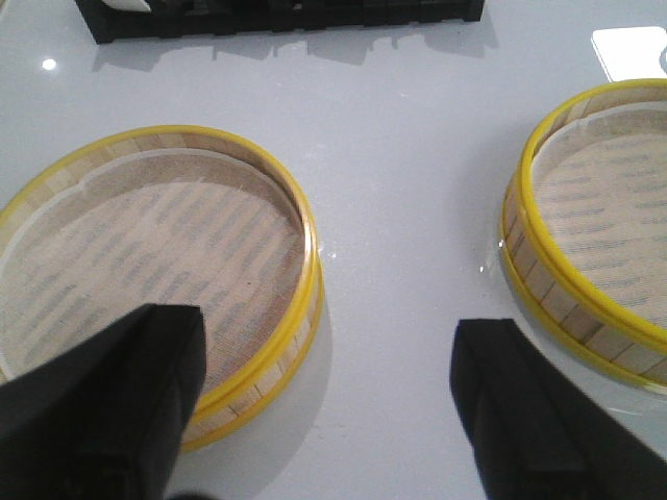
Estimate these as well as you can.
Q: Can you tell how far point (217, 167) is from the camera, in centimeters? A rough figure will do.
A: 40cm
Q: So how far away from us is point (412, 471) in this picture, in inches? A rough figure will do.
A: 12in
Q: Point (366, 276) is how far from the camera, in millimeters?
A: 381mm
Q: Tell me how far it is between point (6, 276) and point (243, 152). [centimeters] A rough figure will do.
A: 18cm
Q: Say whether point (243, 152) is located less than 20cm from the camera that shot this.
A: no
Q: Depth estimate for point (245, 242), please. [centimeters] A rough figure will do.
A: 37cm
